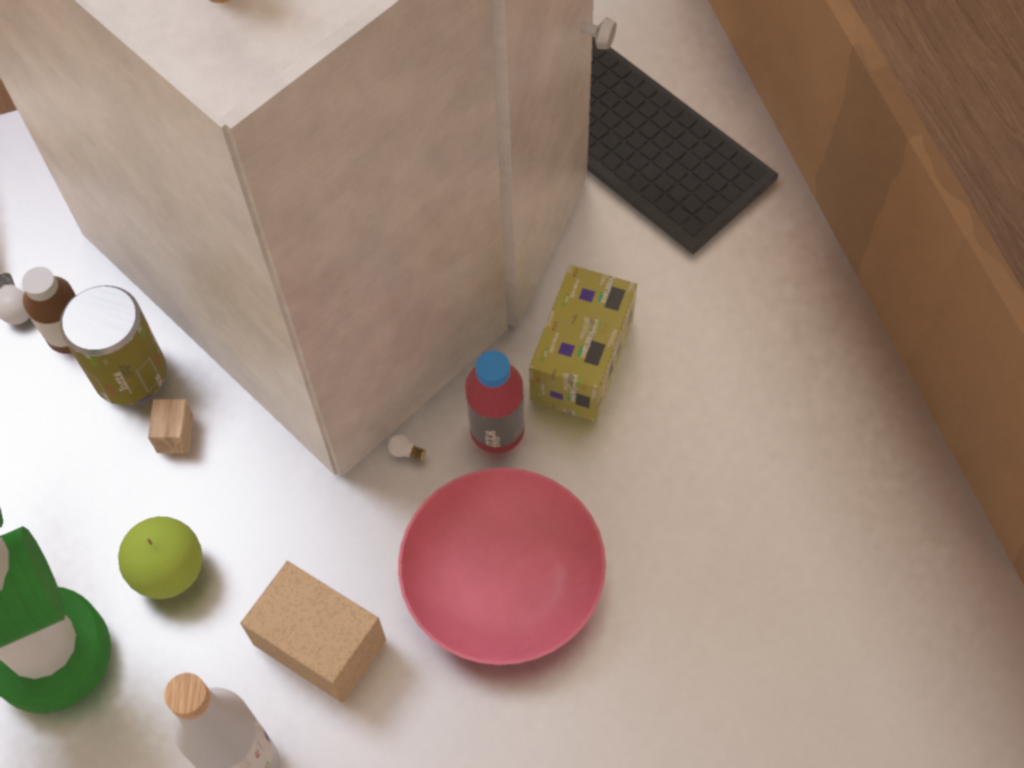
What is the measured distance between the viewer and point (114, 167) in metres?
1.178

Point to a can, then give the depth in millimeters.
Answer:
(113, 344), 1306 millimeters

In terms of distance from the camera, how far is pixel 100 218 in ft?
4.476

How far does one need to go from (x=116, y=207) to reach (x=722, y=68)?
677 mm

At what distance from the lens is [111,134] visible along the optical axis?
3.641ft

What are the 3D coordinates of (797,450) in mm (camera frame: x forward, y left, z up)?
(1363, -269, -63)

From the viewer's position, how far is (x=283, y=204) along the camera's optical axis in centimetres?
98.6

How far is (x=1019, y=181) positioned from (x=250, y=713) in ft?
5.534

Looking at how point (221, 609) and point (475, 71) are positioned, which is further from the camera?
point (221, 609)

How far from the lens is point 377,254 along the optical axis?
113.2cm

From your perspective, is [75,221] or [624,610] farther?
[75,221]

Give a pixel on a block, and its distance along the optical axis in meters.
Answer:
(170, 426), 1.350 meters

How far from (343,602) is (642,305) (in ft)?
1.418

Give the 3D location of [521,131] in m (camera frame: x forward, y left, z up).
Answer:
(1.183, -0.008, 0.207)

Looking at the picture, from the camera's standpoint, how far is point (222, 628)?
4.251 feet

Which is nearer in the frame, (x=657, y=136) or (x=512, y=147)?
(x=512, y=147)

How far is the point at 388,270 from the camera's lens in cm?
116.3

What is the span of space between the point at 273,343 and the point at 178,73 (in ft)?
1.037

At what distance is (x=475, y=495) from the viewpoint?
132.6 cm
